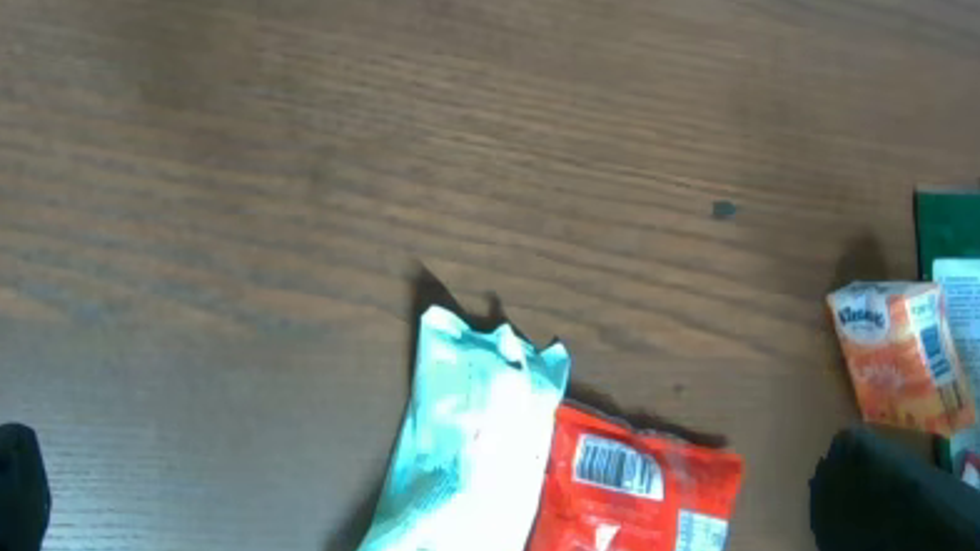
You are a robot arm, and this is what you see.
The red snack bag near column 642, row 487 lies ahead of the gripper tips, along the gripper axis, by 19.7 cm.
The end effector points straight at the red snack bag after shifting 9.9 cm right and 21.1 cm down.
